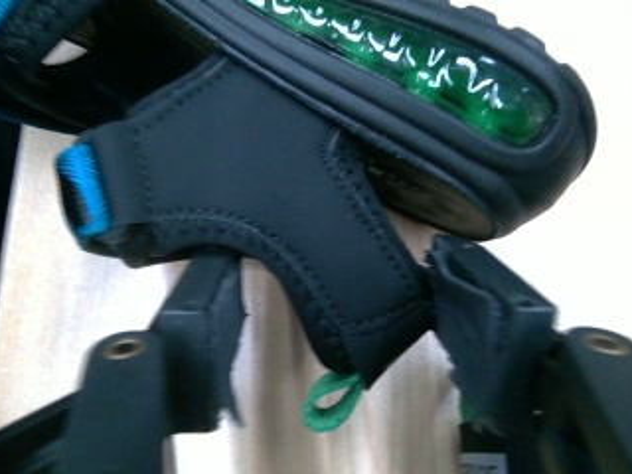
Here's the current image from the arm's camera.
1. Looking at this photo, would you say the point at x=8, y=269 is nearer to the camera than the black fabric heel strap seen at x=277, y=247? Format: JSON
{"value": false}
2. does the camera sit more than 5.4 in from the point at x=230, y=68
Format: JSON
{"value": false}
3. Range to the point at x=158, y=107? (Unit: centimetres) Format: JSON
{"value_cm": 9.9}
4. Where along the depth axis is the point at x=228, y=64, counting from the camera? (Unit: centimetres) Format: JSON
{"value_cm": 9.9}
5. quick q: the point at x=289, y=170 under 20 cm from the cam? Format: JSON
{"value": true}
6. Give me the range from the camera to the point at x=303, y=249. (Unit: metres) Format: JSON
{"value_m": 0.099}
